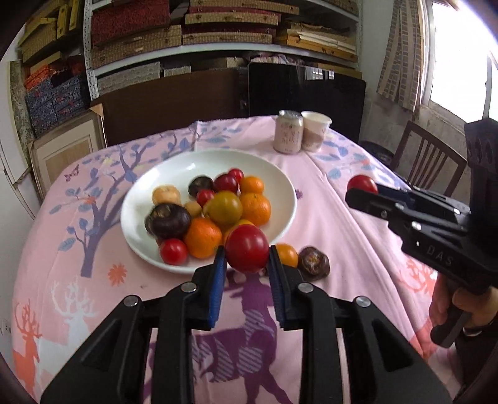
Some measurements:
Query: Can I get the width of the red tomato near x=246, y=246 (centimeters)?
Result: 3 centimeters
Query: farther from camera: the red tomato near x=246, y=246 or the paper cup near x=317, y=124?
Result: the paper cup
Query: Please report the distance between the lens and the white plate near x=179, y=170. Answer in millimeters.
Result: 337 millimeters
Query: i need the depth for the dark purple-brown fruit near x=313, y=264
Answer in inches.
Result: 8 inches
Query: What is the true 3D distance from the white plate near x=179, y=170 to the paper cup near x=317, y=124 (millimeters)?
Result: 307 millimeters
